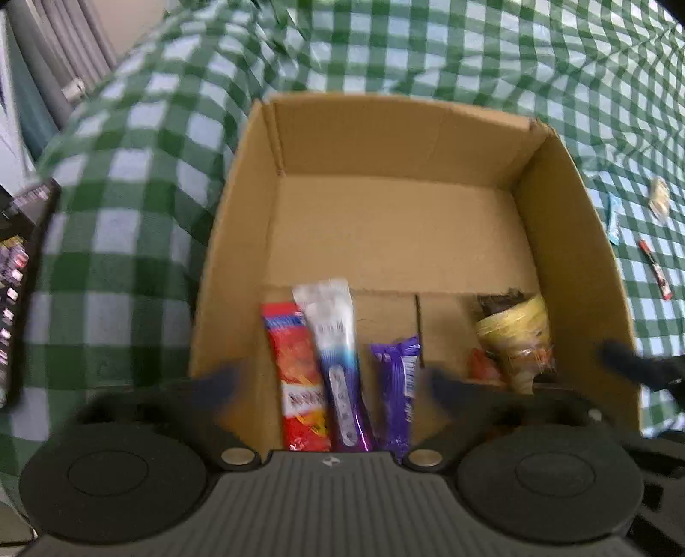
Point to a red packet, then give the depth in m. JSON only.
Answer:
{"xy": [296, 373], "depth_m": 0.233}

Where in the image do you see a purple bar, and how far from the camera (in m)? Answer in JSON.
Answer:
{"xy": [398, 386], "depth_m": 0.219}

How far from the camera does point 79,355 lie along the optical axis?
13.7 cm

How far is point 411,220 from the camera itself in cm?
30.3

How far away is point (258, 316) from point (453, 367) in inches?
6.53

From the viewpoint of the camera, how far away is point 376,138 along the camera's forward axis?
0.276 meters

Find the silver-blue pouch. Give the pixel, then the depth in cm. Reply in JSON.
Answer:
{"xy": [334, 347], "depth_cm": 23.2}

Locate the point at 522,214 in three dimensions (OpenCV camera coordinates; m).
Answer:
(0.207, -0.077, 0.298)

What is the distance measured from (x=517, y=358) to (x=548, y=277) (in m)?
0.095

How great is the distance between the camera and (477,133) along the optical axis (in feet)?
0.832

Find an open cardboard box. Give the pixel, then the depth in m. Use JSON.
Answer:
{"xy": [231, 240], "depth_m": 0.200}

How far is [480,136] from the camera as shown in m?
0.256

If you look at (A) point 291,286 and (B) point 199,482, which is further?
(A) point 291,286

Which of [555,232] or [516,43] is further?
[516,43]

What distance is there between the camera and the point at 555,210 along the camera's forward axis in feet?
0.790

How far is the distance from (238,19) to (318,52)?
143mm

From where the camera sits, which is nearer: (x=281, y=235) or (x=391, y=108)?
(x=391, y=108)

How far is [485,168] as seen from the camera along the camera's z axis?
0.960 feet

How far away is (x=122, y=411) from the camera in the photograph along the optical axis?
0.235ft

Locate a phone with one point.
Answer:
(17,274)

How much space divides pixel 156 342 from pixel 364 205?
0.225 metres

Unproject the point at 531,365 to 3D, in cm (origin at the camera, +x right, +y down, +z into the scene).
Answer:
(16.3, 6.5, 21.9)
